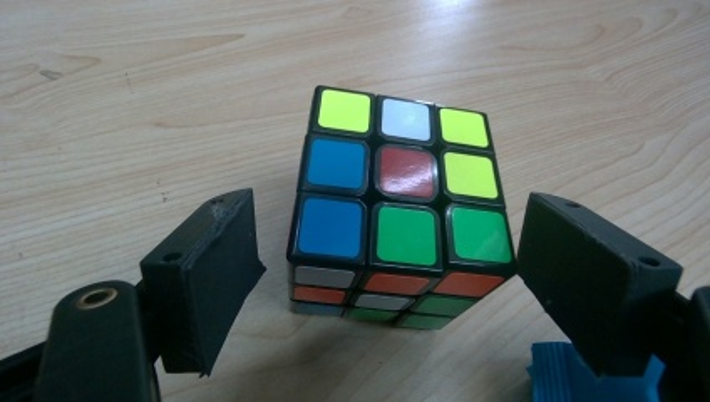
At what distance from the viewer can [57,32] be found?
184 millimetres

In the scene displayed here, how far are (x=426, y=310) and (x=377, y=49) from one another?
16.5 centimetres

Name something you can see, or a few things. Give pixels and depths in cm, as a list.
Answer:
- table [126, 101]: 16.8 cm
- cube [402, 215]: 8.0 cm

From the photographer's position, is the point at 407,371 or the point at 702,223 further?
the point at 702,223

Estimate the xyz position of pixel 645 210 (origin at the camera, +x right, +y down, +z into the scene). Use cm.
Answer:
(14.6, 0.4, 18.2)

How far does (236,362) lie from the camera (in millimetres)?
121

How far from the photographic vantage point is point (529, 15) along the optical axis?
259 millimetres

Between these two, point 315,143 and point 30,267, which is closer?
point 315,143

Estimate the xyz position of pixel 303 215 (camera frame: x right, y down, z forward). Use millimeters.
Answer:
(-11, 3, 78)

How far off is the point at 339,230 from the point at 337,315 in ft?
0.203

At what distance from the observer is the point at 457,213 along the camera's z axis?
0.268 ft

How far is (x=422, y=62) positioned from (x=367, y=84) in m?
0.042

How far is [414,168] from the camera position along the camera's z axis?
8.7 centimetres

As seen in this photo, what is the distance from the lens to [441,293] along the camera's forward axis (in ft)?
0.281

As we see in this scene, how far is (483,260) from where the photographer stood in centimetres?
7.7

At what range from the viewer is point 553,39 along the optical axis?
24.8 centimetres

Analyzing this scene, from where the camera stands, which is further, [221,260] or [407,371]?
[407,371]

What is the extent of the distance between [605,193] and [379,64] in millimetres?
137
